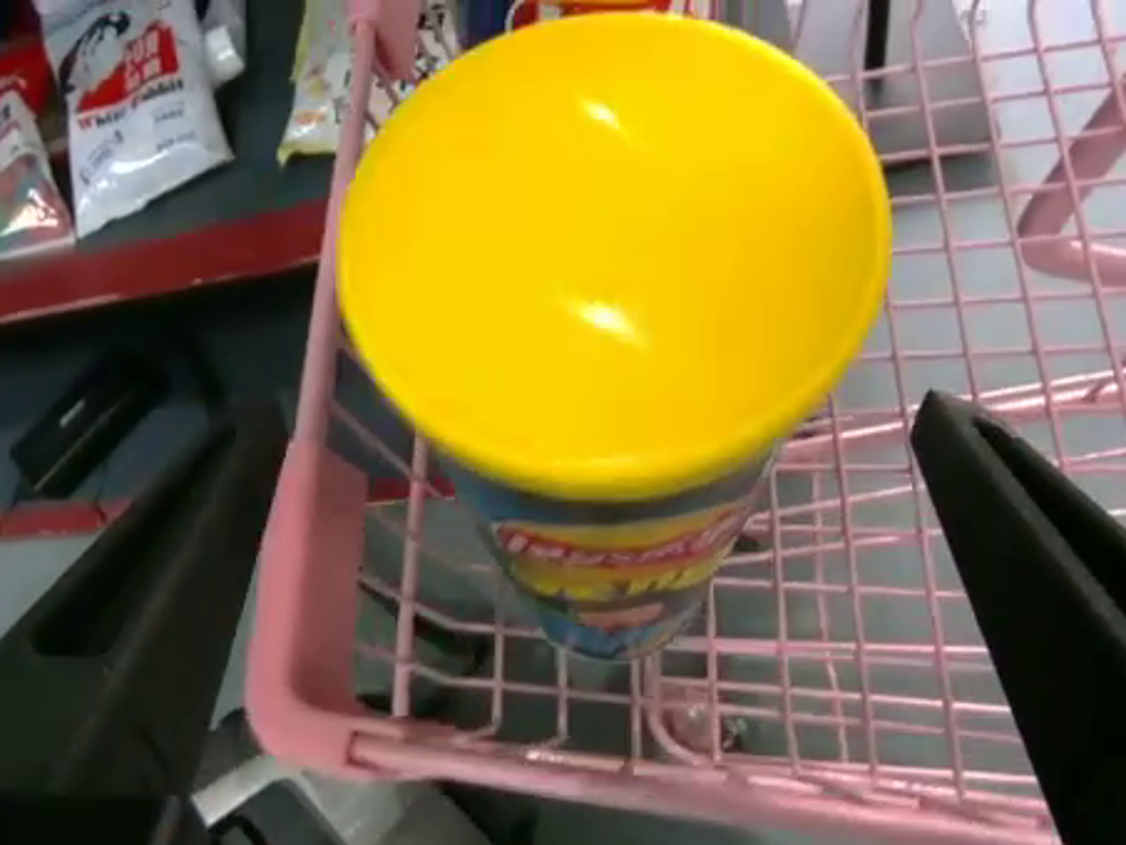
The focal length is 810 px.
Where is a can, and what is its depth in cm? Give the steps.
Location: (607, 274)
Edges: (362, 163), (796, 424)
Span in the image = √((796 - 362)² + (424 - 163)²) = 506 px
Real span ≈ 6.4 cm
Distance from the camera = focal length × real span / span in the image = 810 × 6.4 / 506 = 10.2 cm
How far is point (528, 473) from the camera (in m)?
0.092
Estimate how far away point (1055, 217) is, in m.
0.480
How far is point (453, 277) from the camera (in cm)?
9.8
